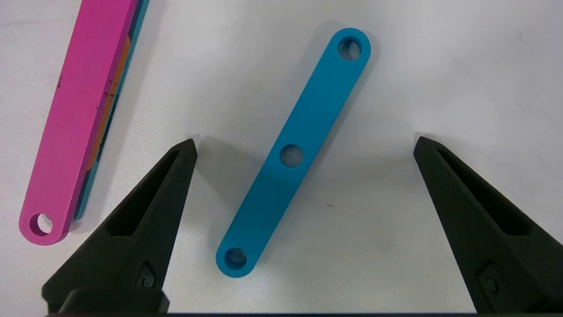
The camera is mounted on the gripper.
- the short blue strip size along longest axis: 118 millimeters.
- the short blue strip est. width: 18 millimeters.
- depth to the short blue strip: 126 millimeters.
